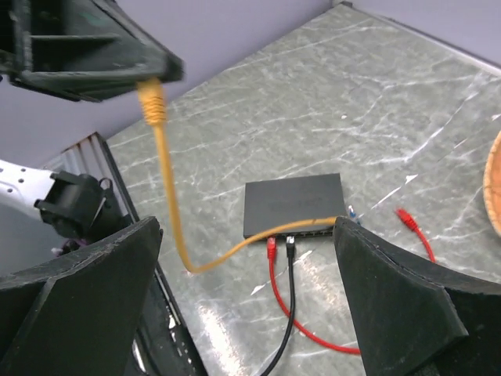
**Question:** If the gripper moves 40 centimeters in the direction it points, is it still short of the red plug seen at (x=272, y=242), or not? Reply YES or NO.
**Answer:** NO

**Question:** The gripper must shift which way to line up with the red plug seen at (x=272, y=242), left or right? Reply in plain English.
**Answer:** Right, that's it.

